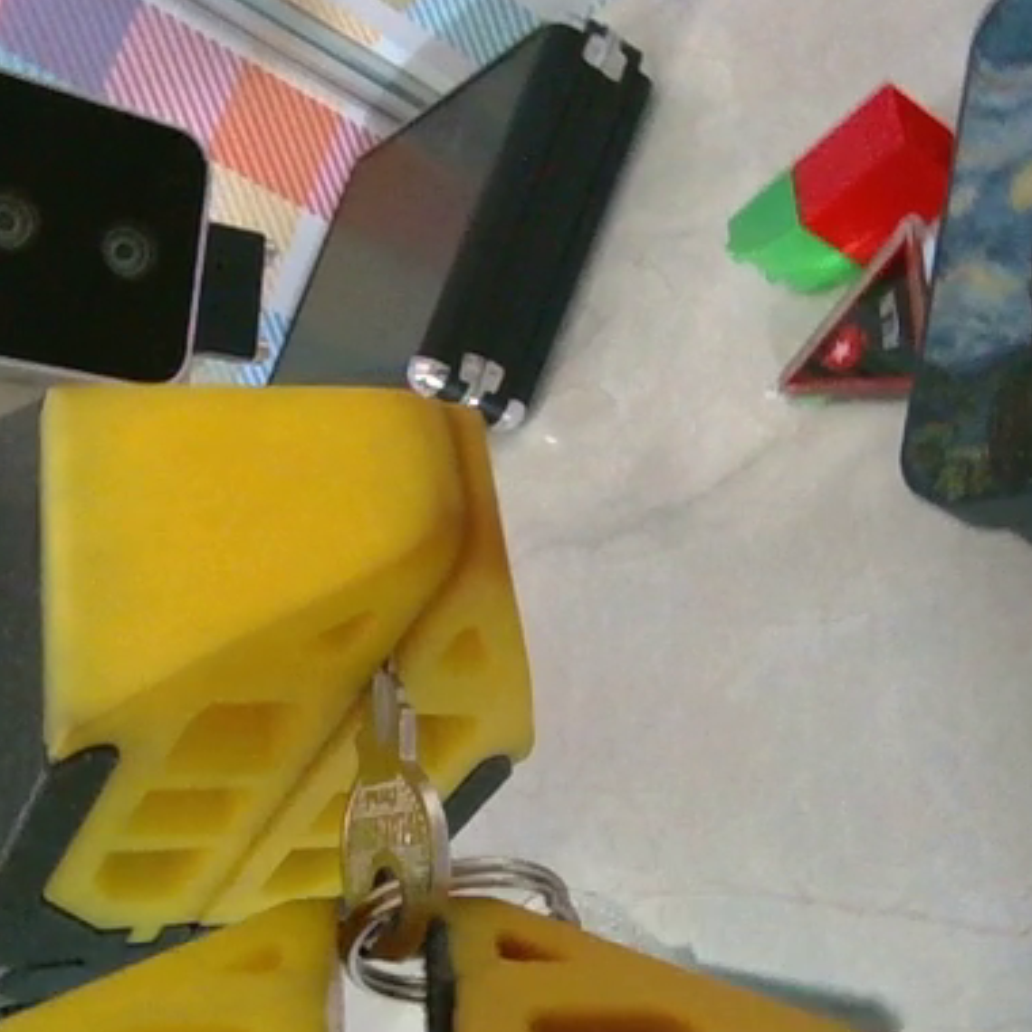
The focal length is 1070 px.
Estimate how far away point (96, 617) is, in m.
0.085
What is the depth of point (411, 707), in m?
0.092
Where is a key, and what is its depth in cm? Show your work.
Location: (392, 829)
Endpoints: (396, 672), (396, 960)
Size in pixels = 960 − 672 = 288 px
True size ≈ 2.4 cm
Depth = focal length × true size ÷ size in pixels = 1070 × 2.4 ÷ 288 = 8.9 cm
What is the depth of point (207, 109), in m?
0.834
